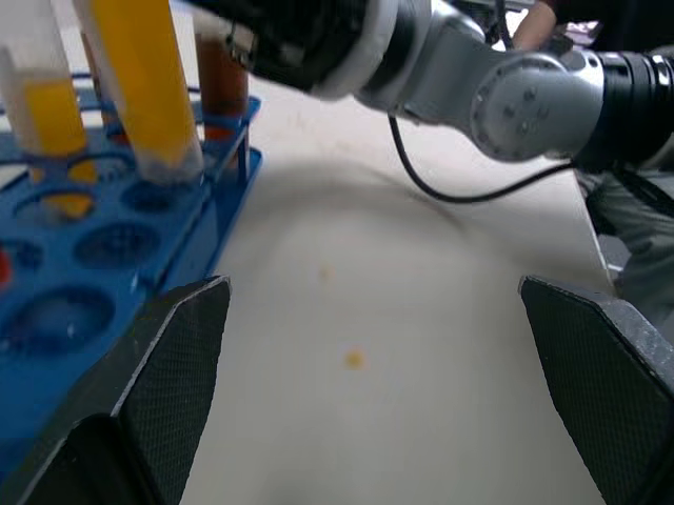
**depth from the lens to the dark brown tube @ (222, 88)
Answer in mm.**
Approximately 233mm

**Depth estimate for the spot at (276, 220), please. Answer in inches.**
Approximately 9.6in

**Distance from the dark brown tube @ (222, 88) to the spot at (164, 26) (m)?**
Approximately 0.087m

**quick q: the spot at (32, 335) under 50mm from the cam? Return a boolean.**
False

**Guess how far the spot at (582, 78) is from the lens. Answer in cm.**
Approximately 20.5cm

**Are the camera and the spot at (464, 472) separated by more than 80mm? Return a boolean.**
True

